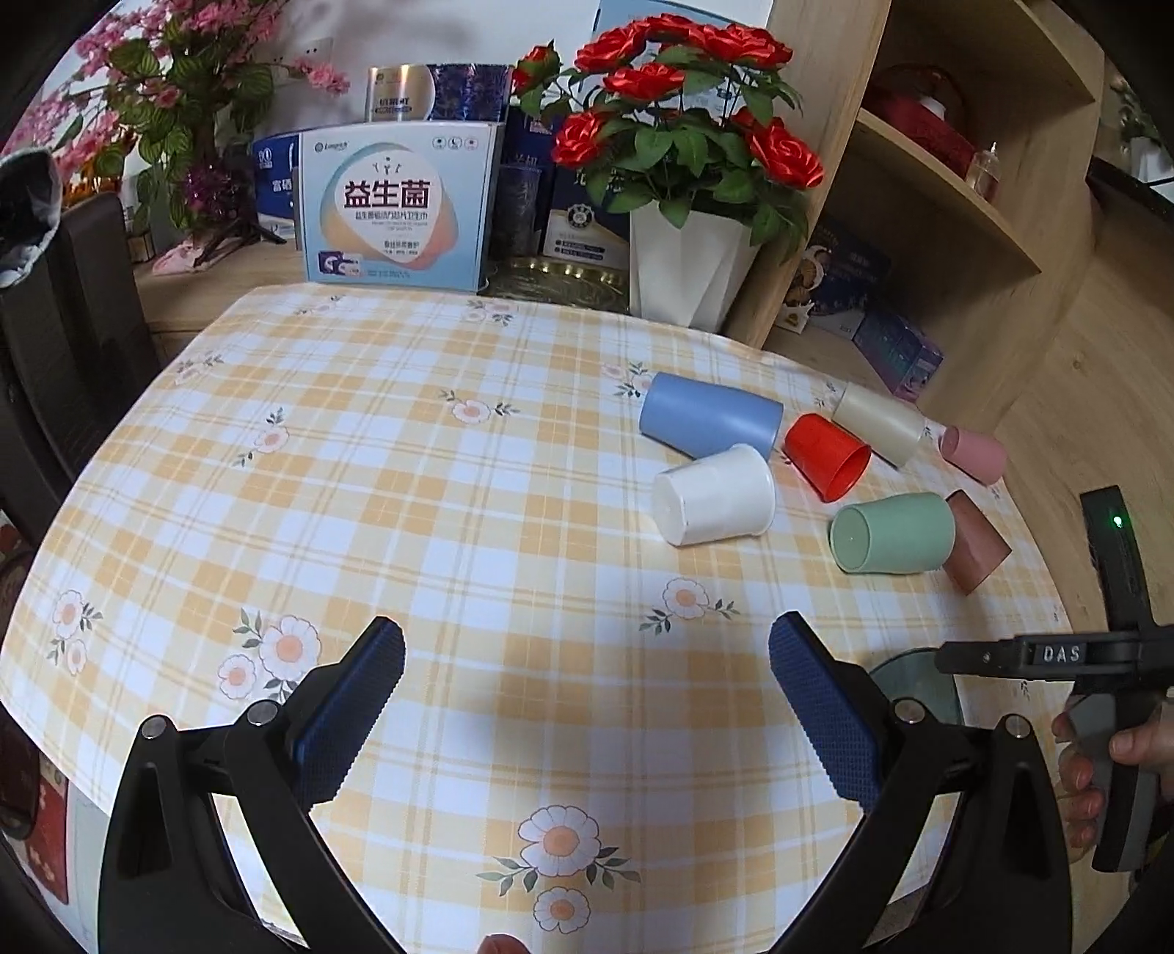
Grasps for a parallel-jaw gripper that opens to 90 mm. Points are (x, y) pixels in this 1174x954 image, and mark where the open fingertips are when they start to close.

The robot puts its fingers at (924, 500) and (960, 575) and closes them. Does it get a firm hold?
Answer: No

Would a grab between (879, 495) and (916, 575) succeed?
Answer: Yes

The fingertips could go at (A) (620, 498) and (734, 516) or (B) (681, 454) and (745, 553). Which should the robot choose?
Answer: B

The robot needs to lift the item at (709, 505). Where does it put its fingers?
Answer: [[689, 452], [741, 551]]

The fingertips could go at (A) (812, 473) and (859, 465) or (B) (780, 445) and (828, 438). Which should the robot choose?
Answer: B

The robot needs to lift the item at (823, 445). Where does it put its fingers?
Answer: [[790, 420], [839, 486]]

